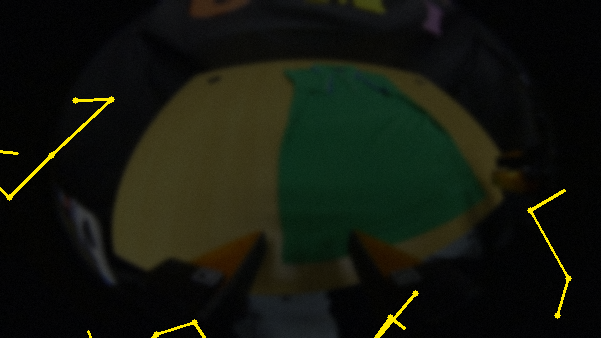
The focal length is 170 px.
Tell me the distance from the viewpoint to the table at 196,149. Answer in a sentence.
From the viewpoint of this photo, the table at 196,149 is 239 millimetres away.
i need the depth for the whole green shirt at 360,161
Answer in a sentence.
Measured from the camera, the whole green shirt at 360,161 is 222 millimetres away.
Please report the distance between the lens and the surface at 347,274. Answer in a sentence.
The surface at 347,274 sits 139 millimetres from the camera.
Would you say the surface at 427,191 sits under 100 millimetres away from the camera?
No
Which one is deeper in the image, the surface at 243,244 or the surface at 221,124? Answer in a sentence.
Checking the surface at 221,124 against the surface at 243,244, the farther from the camera turns out to be the surface at 221,124.
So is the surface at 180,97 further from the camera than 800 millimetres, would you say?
No
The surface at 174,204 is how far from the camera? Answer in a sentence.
The surface at 174,204 has a depth from the camera of 182 millimetres.
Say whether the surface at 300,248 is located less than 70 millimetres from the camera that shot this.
No
